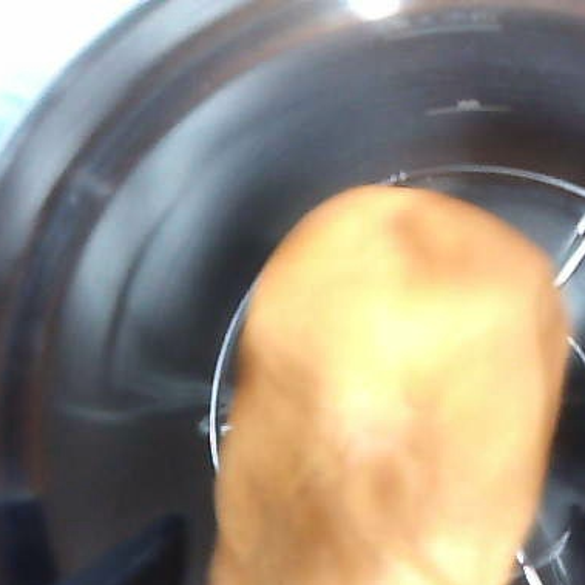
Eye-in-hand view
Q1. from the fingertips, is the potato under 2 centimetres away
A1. No.

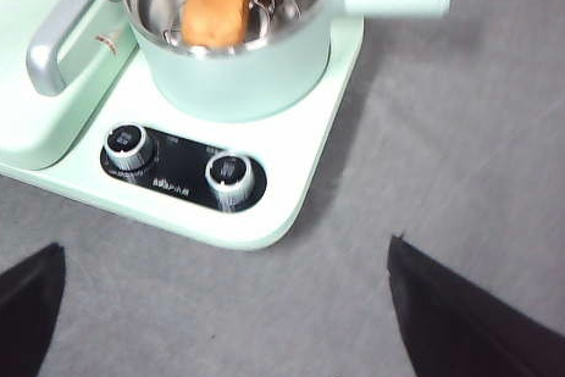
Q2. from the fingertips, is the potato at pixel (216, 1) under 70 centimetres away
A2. Yes.

